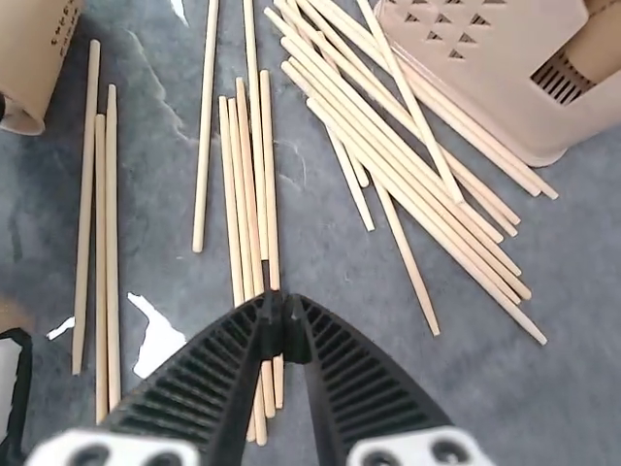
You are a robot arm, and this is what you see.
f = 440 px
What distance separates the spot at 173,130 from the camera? ~26.5 centimeters
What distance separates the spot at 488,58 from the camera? ~22.1 centimeters
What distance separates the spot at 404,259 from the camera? ~25.2 centimeters
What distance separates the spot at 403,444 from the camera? ~7.4 centimeters
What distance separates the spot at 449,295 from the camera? ~25.4 centimeters
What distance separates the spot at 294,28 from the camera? ~27.2 centimeters
